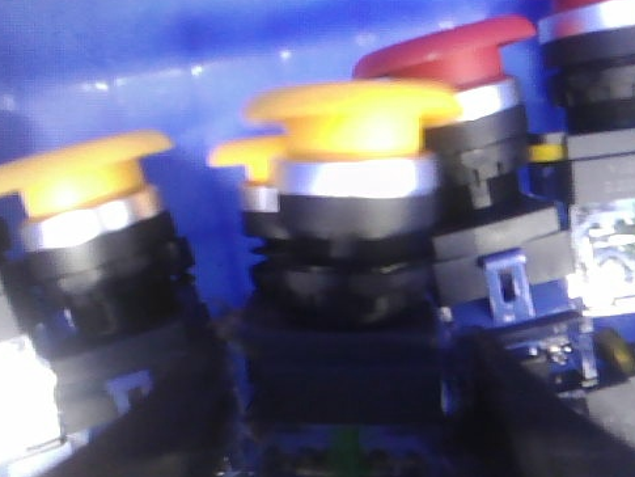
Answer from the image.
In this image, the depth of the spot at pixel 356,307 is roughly 9.9 cm.
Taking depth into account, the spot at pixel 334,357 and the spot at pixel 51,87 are 9.6 cm apart.
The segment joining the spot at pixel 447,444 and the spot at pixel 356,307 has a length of 2.5 cm.
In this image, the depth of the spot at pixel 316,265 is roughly 10.2 cm.
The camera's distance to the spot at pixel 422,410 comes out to 9.9 cm.
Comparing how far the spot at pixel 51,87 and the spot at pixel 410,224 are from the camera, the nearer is the spot at pixel 410,224.
